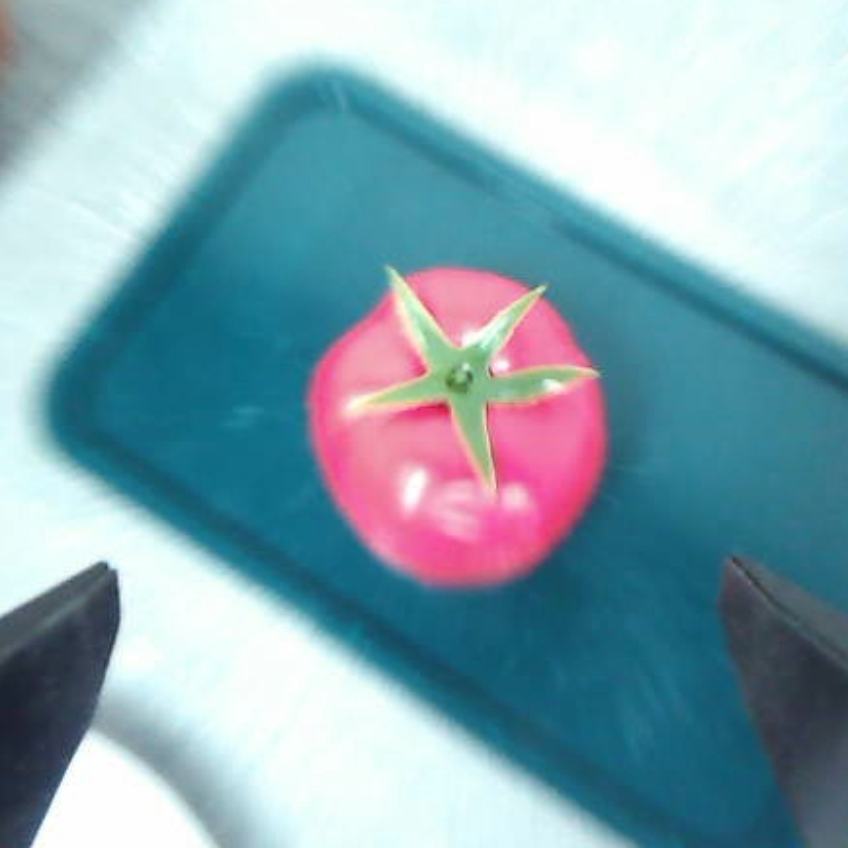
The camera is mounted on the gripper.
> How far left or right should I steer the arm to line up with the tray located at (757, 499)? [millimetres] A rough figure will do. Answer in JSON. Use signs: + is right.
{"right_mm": 103}
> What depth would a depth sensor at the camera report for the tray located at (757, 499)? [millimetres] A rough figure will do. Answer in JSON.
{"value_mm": 271}
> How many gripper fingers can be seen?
There are two gripper fingers.
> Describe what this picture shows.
A shiny pinkish-red tomato with a green star-shaped top sits on a dark teal tray on a pale surface, with two dark gripper fingers at the lower edges.
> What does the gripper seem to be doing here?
Reaching to pick something up
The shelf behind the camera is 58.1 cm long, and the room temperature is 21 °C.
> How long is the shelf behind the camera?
58.1 cm
